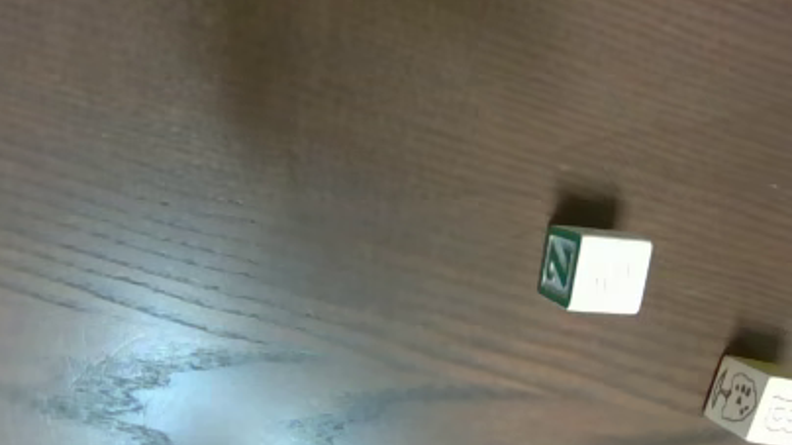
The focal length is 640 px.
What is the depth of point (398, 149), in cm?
25.0
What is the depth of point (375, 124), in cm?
24.6
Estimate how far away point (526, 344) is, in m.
0.279
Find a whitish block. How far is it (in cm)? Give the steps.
Position in the image: (759, 402)
Edges: (747, 440), (775, 367)
Span in pixels = √((775 − 747)² + (440 − 367)²) = 78 px
Real span ≈ 3.4 cm
Distance = focal length × real span ÷ span in pixels = 640 × 3.4 ÷ 78 = 27.9 cm
